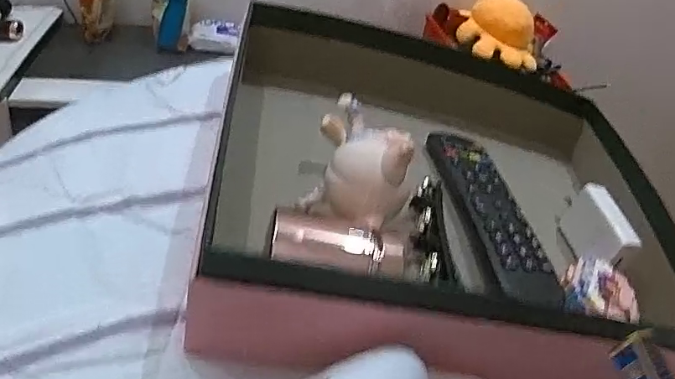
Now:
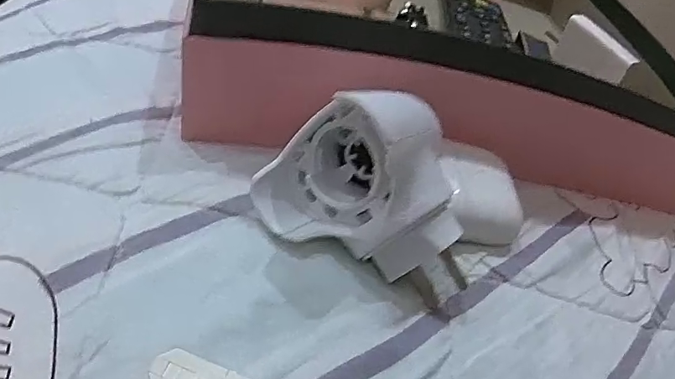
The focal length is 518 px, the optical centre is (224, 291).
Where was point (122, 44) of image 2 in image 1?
[134, 221]
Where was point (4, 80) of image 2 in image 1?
[16, 255]
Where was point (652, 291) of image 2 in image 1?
out of view
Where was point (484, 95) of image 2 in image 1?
[478, 337]
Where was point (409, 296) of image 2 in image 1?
out of view
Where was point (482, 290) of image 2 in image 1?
out of view
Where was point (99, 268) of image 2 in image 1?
out of view
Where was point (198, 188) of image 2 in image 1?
out of view
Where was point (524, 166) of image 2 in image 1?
out of view
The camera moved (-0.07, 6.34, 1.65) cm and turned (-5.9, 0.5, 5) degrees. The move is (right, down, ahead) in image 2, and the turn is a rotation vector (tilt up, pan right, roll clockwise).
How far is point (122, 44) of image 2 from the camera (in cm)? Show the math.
Match in image 1: (134, 221)
Lens distortion: too large to triangulate
Depth ≈ 22.5 cm
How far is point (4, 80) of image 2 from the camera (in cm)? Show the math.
Match in image 1: (16, 255)
Lens distortion: too large to triangulate
Depth ≈ 20.3 cm
